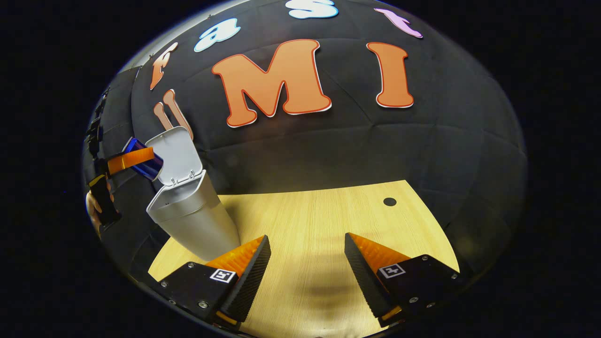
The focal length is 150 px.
Given the garbage bin at 190,213 and the wooden desktop at 319,216, return the one farther from the camera.
1) the wooden desktop 2) the garbage bin
1
For the surface at 350,86 and the surface at 291,225, whose distance to the camera is larger?
1) the surface at 291,225 2) the surface at 350,86
1
depth of the surface at 292,244
1) 0.224 m 2) 0.433 m
2
